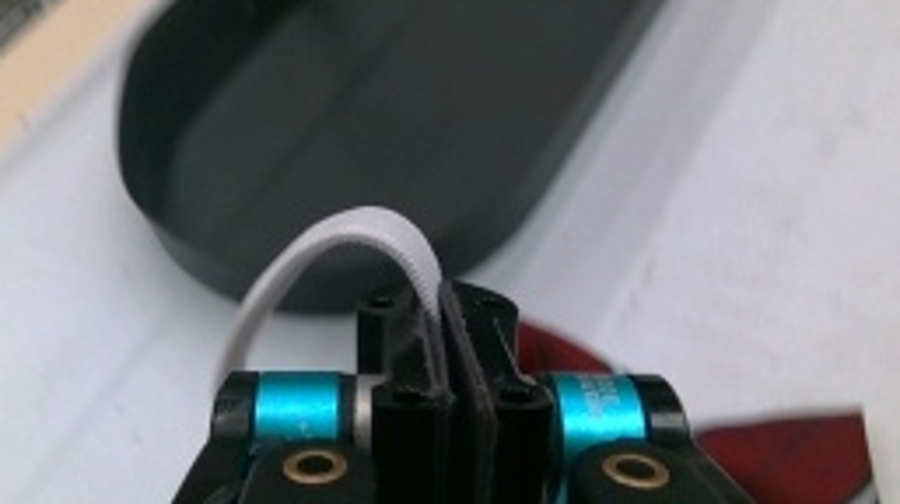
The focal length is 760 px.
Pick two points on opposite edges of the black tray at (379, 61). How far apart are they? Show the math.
Actual size ≈ 16.1 cm
Opposite edges: (124, 92), (600, 92)
Size in the image = 600 - 124 = 476 px
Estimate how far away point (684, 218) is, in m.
0.241
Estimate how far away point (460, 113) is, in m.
0.276
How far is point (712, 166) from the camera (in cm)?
24.9
